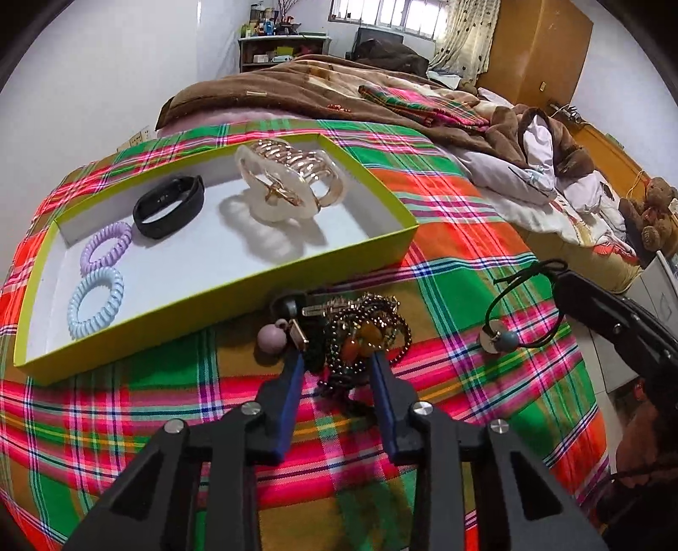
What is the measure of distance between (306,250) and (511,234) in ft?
0.673

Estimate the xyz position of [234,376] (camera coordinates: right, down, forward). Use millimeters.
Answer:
(-49, 42, 116)

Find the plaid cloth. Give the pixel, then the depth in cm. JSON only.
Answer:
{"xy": [466, 237], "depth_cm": 19.8}

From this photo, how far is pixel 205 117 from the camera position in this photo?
353 millimetres

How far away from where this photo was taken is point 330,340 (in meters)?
0.115

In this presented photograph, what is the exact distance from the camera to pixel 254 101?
1.184 feet

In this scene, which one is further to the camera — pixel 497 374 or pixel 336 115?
pixel 336 115

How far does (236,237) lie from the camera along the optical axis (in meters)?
0.164

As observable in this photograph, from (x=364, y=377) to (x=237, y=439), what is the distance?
0.218ft

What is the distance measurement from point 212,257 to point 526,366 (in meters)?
0.221

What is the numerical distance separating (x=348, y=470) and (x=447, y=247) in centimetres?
16.6

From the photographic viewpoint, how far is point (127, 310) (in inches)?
4.81

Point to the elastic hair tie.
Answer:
[523,305]

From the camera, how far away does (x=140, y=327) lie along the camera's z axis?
0.315 feet

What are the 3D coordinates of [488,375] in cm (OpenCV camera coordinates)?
(9.3, 5.1, 13.1)

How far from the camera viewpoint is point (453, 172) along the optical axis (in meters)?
0.274

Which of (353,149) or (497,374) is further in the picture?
(353,149)

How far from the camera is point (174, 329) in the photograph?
111mm

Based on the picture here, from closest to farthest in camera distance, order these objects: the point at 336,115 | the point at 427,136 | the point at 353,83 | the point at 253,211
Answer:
the point at 253,211 < the point at 336,115 < the point at 427,136 < the point at 353,83
